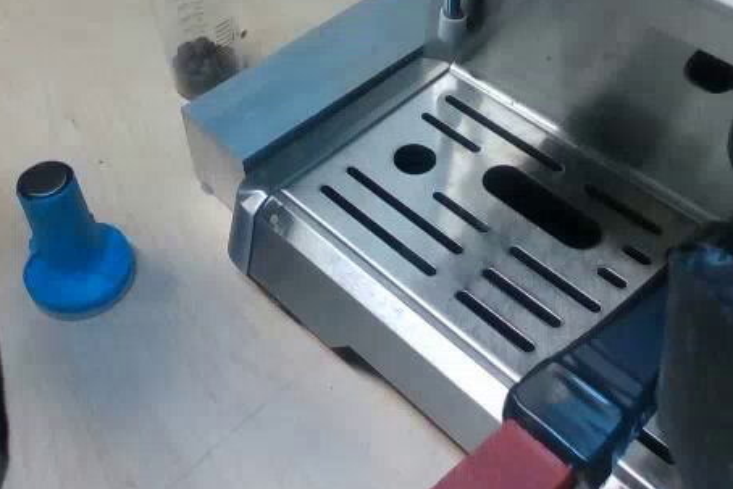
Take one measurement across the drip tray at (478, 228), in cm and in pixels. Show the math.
True size ≈ 13.0 cm
Edges: (363, 357), (545, 132)
Apparent size = √((545 − 363)² + (357 − 132)²) = 289 px
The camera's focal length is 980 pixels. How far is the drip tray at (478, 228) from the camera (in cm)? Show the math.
Distance from the camera = focal length × true size / apparent size = 980 × 13.0 / 289 = 44.1 cm
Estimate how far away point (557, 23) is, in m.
0.410
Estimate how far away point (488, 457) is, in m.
0.228
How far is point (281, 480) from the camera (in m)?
0.394
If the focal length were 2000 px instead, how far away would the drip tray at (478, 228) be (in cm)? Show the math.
Distance from the camera = focal length × true size / apparent size = 2000 × 13.0 / 289 = 90.0 cm
